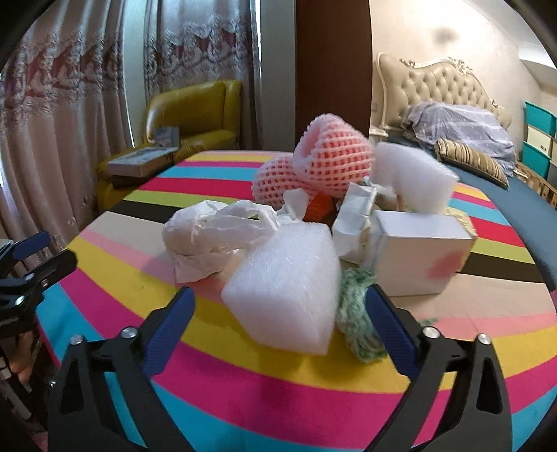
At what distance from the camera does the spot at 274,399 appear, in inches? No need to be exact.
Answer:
4
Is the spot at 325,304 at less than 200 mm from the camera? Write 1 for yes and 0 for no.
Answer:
1
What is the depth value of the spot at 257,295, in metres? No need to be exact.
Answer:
0.11
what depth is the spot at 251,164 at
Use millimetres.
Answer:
458
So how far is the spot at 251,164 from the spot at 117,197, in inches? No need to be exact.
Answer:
40
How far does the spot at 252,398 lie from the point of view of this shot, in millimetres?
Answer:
107
